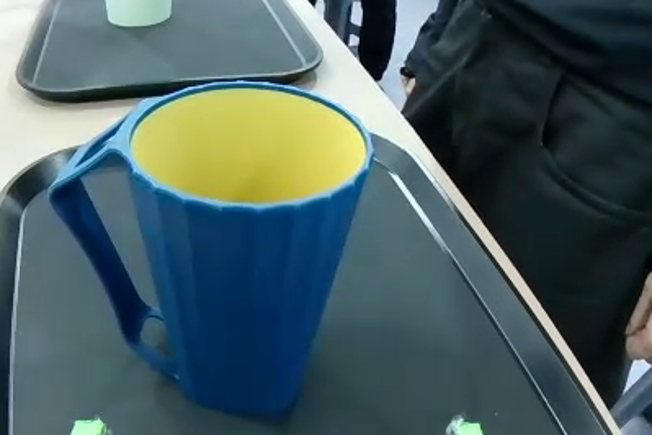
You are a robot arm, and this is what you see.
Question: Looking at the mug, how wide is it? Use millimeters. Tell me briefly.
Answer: Maybe 103 millimetres.

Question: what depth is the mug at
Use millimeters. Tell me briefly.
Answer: That's 167 millimetres.

